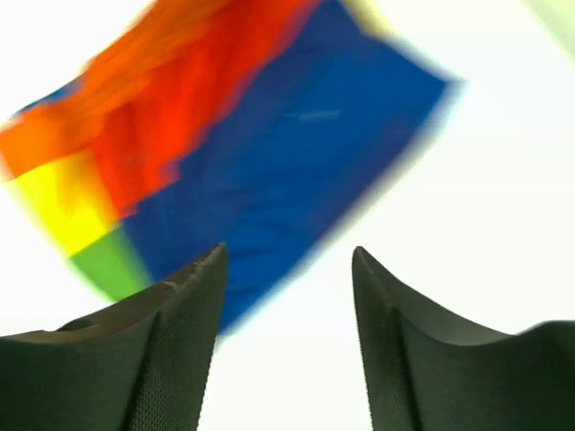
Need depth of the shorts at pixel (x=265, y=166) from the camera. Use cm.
Around 30.3 centimetres
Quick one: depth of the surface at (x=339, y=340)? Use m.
Around 0.349 metres
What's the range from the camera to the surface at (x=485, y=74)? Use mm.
Around 382 millimetres
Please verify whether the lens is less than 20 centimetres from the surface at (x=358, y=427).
Nope
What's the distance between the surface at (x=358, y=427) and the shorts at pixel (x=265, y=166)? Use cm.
Around 23.9 centimetres
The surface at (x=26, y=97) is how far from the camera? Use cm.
Around 33.7 centimetres
